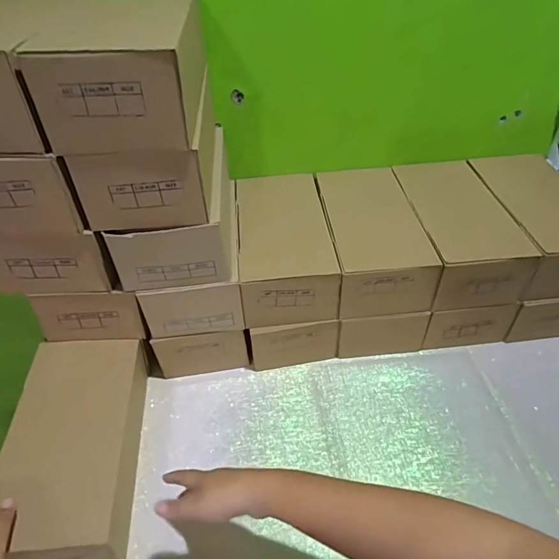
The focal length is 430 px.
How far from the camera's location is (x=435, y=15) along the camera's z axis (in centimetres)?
62.8

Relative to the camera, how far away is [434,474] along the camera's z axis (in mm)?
582

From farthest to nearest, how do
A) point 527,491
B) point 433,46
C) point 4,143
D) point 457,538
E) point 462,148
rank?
1. point 462,148
2. point 433,46
3. point 527,491
4. point 4,143
5. point 457,538

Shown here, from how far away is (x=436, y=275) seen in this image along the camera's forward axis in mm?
603

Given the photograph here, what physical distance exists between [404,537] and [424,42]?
0.654 meters

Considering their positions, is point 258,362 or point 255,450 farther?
point 258,362

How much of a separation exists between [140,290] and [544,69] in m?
0.721

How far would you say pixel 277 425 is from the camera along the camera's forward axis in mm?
638

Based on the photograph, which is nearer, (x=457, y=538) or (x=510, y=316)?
(x=457, y=538)

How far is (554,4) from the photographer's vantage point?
629 mm

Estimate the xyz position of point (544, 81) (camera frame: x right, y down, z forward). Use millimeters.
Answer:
(437, -327, 708)

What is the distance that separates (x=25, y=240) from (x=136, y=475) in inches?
13.46

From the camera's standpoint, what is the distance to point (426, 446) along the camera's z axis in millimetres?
611

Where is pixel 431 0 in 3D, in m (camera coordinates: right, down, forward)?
(0.217, -0.399, 0.612)

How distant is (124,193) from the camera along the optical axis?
18.73 inches

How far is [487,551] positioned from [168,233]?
0.430 meters

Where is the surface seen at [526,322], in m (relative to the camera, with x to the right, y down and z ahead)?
(0.400, 0.070, 0.693)

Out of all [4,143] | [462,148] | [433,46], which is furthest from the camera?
[462,148]

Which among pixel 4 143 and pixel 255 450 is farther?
pixel 255 450

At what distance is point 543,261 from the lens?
604 millimetres

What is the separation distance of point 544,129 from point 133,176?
721 mm

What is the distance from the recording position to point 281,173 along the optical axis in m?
0.774

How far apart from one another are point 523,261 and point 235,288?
0.409 m
